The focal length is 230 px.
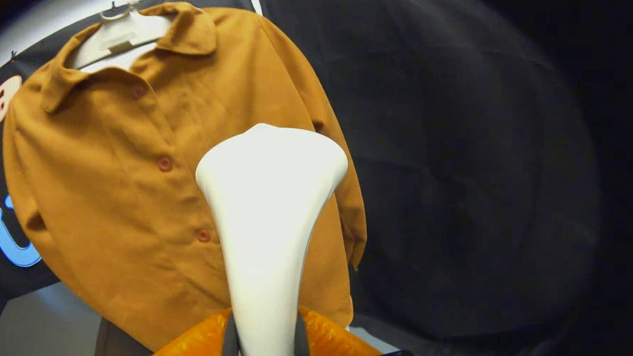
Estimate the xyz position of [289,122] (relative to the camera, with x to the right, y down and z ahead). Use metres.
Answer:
(-0.029, -0.075, 0.265)

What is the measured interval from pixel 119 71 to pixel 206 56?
10.3 centimetres

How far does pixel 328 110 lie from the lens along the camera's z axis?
31.2cm

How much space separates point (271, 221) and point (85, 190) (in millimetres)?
208

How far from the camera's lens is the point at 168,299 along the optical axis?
188 mm

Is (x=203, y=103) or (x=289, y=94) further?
(x=289, y=94)

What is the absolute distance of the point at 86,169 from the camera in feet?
0.483

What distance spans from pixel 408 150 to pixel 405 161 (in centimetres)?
3.8

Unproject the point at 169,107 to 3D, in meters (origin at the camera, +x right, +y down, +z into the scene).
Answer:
(-0.146, -0.092, 0.200)

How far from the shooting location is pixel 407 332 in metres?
0.706

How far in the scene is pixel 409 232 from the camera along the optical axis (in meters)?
0.685

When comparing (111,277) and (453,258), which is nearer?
(111,277)

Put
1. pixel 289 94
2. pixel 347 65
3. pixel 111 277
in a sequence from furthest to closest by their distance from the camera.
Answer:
pixel 347 65
pixel 289 94
pixel 111 277

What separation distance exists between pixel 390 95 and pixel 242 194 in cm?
64.5

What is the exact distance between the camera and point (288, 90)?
0.269 metres

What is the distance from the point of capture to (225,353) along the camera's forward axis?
0.068 metres

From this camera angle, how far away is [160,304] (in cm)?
18.0

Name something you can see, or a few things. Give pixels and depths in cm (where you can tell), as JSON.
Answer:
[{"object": "white hanger", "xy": [122, 33]}, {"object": "mustard-brown button shirt", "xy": [118, 180], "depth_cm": 17.1}, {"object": "white garment steamer", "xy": [268, 230], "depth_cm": 11.8}]
